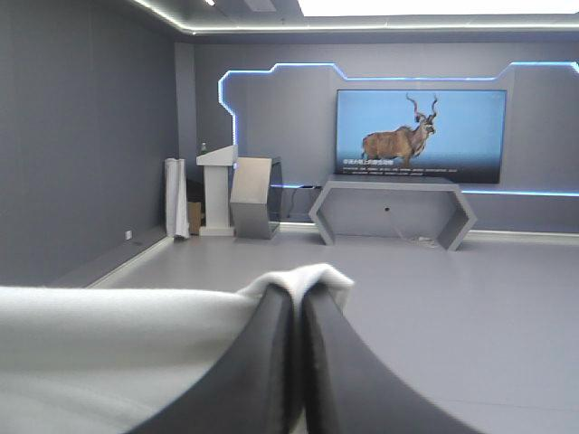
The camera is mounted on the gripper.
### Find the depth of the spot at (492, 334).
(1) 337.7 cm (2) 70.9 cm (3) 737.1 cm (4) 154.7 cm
4

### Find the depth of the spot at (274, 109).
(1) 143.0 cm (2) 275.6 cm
2

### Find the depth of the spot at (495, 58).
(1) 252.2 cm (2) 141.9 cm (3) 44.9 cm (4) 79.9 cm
1

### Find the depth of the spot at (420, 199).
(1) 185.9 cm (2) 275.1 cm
2

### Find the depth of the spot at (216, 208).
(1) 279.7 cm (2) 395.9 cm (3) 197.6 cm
1

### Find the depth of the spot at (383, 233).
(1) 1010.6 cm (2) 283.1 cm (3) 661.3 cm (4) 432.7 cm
2

